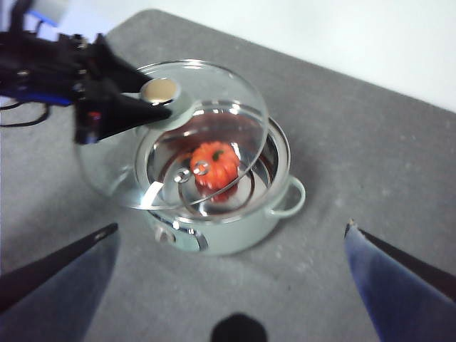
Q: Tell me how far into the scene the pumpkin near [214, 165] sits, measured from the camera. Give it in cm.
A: Around 50.7cm.
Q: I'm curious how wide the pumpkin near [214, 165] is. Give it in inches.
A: About 3.0in.
